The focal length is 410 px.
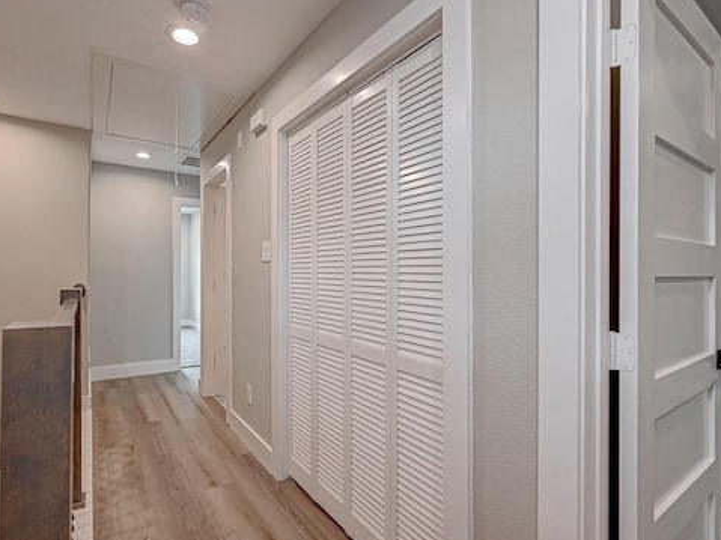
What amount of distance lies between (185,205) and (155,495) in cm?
363

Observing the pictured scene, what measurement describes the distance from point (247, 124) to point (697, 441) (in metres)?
2.87

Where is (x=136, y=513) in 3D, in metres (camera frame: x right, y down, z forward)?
(-1.16, 1.26, 2.01)

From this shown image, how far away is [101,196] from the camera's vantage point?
14.5 ft

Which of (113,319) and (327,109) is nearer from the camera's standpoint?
(327,109)

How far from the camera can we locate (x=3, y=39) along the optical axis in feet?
6.63

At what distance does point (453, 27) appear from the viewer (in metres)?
1.28

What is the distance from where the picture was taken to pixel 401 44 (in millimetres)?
1530

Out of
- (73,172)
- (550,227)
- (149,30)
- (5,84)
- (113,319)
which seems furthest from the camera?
(113,319)

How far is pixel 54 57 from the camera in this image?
2229mm

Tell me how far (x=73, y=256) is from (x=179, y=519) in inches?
102

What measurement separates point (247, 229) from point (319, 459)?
159cm

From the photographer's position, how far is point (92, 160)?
14.3 ft

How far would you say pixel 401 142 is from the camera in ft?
5.23

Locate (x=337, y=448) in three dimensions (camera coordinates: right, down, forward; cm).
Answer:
(-12, 87, 199)

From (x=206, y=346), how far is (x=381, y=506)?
2886mm

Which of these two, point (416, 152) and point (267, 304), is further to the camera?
point (267, 304)

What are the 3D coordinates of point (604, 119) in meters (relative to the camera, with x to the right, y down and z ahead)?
(0.56, -0.35, 1.02)

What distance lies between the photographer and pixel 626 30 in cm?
106

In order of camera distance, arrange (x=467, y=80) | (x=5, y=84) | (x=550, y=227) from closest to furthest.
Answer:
(x=550, y=227) → (x=467, y=80) → (x=5, y=84)

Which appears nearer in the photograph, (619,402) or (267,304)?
(619,402)

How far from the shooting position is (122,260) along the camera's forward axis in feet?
14.9

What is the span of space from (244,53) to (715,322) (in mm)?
2462
